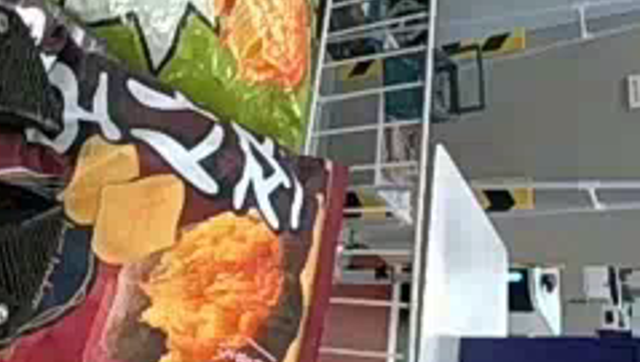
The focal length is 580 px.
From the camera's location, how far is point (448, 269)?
3.811ft

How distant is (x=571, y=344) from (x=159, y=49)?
992mm

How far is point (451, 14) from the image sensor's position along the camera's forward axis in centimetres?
244.4

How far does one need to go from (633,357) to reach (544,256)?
5.040 feet

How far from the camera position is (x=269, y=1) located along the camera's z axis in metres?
0.312

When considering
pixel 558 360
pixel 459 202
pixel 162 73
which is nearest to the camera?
pixel 162 73

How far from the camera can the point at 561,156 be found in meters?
2.081

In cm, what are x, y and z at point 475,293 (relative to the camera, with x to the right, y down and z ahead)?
(32.4, 23.7, 128.3)

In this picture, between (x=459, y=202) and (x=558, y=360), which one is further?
(x=459, y=202)

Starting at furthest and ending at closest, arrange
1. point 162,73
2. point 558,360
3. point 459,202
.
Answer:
point 459,202 → point 558,360 → point 162,73

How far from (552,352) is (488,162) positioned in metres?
1.215

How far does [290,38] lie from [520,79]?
2.086m

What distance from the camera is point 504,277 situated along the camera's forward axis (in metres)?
1.507

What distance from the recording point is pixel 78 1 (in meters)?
0.218

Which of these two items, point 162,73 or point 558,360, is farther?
point 558,360

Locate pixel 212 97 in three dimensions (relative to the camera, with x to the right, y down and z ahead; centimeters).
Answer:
(-5.3, -4.1, 28.3)

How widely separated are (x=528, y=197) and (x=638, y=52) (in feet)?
2.010

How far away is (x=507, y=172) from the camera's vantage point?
7.046 feet

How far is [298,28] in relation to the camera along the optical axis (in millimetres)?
342

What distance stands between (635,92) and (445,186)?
3.941 feet

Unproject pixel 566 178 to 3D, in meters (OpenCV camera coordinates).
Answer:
(0.817, -0.011, 2.047)

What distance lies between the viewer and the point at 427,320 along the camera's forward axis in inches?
41.49
